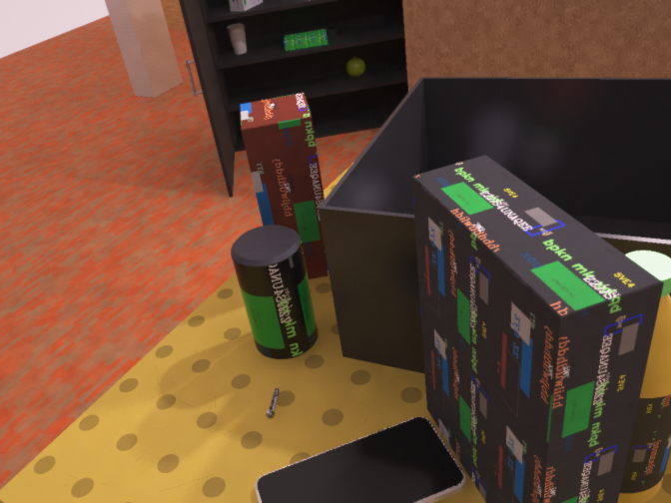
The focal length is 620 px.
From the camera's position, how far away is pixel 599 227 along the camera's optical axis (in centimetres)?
73.0

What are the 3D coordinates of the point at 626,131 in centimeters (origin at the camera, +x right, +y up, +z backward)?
(31.0, 12.8, -67.8)

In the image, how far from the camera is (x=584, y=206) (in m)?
0.745

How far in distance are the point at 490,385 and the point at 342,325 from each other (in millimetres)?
215

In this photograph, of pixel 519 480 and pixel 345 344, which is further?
pixel 345 344

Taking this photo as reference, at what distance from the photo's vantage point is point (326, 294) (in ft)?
2.279

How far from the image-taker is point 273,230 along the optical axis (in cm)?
58.8

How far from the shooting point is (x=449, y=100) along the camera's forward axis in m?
0.734

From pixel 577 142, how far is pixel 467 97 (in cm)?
13.1

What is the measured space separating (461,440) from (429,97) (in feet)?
1.375

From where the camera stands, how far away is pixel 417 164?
75.2 cm

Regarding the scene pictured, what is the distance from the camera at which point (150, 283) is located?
76.15 inches

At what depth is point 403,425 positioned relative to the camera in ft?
1.718

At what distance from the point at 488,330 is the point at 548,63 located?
70.8cm

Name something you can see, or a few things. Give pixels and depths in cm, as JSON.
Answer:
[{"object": "phone", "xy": [371, 470], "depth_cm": 49.1}, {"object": "can", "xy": [276, 290], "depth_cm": 56.5}, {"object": "box", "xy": [528, 336], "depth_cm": 32.3}]

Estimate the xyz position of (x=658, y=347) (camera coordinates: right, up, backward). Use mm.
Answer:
(191, -57, -377)
